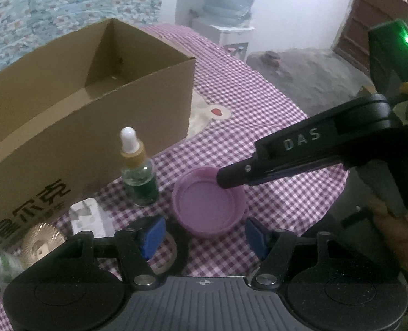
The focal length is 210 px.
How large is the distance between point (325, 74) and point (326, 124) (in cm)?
186.3

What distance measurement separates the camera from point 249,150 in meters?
0.26

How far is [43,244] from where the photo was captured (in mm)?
126

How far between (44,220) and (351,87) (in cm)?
213.9

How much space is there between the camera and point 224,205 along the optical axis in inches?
7.42

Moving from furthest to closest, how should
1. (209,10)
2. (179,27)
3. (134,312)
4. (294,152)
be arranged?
(209,10) → (179,27) → (294,152) → (134,312)

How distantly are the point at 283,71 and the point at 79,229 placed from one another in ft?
5.05

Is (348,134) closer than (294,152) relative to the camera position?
Yes

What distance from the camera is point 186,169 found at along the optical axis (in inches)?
9.17

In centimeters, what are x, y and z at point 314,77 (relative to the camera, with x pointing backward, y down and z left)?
(-135.2, -69.4, -85.8)

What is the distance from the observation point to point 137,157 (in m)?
0.15

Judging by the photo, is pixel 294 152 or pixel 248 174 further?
pixel 248 174

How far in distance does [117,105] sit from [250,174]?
0.11 meters

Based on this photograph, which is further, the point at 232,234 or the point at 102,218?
the point at 232,234

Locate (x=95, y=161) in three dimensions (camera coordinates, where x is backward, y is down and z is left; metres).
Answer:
(-0.170, -0.004, 0.099)

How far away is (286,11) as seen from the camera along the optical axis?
114.7 cm

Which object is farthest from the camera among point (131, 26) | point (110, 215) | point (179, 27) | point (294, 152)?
point (179, 27)

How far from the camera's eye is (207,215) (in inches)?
7.17

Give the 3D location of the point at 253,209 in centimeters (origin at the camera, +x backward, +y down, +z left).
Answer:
(-21.4, 4.7, -5.3)

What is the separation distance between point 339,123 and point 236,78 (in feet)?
1.00

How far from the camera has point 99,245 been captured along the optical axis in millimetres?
82

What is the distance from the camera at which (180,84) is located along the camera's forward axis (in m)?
0.18

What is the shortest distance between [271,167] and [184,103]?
0.12 meters
